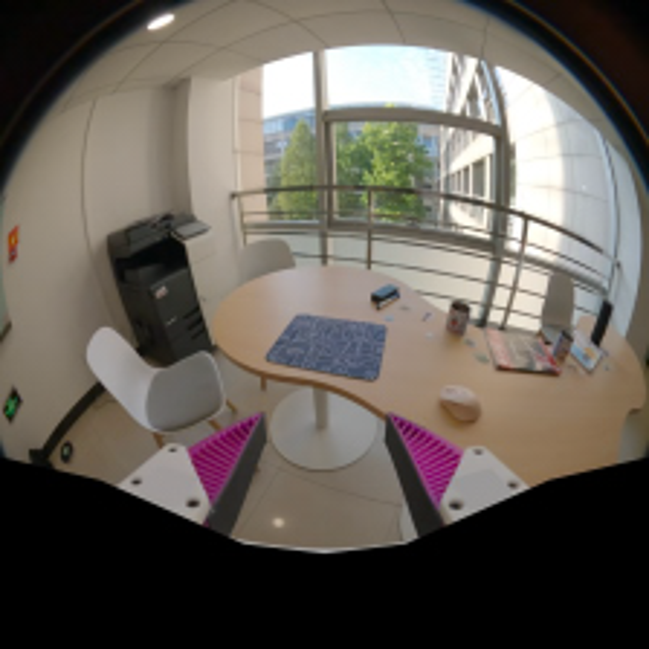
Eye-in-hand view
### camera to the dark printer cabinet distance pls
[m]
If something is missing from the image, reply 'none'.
1.26 metres

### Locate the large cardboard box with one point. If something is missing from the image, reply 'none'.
none

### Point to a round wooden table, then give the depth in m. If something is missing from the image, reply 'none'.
(253, 325), 0.82 metres

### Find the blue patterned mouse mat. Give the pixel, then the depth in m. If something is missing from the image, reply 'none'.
(325, 346), 0.71 metres

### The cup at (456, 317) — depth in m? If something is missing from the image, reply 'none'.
0.71 metres

